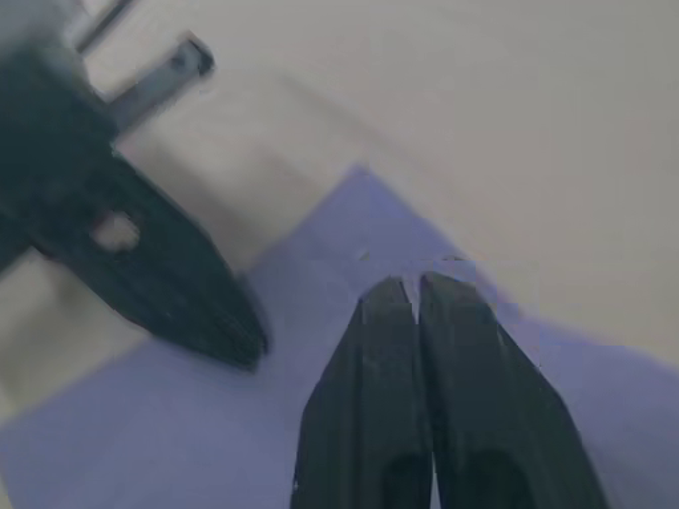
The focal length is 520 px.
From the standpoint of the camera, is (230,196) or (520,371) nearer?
(520,371)

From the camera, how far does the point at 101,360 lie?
16.3cm

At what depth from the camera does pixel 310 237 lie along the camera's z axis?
0.583 feet

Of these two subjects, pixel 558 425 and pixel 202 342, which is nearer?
pixel 558 425

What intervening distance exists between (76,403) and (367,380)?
12.0 cm

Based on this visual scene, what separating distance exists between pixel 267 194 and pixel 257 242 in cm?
2.3

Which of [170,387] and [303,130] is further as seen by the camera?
[303,130]

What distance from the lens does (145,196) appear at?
0.149m

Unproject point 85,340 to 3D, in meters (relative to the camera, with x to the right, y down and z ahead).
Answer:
(-0.080, 0.027, 0.169)

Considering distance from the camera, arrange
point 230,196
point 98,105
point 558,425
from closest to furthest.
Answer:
point 558,425, point 98,105, point 230,196

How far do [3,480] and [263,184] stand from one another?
0.119 meters

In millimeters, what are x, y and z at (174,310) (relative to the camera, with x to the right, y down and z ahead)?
(-44, 15, 142)

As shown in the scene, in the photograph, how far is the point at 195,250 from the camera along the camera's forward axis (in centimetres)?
14.8

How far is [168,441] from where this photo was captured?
14.2cm

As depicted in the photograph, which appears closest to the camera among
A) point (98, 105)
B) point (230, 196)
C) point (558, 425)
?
point (558, 425)

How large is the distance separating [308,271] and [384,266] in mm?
24

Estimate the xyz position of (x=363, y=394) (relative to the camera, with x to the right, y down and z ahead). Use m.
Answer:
(0.003, 0.017, 0.066)

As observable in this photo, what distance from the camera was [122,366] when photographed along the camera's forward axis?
0.157 meters

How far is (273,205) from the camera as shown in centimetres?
19.0

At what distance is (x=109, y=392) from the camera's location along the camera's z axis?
0.154 meters

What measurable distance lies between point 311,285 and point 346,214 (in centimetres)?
3.0

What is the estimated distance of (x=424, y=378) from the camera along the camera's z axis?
0.226ft
